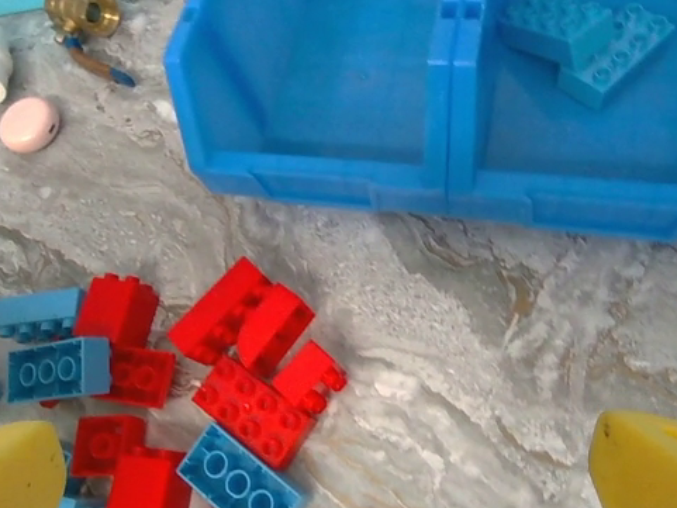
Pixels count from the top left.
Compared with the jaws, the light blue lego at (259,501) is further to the left in the image.
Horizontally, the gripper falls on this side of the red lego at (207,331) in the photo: right
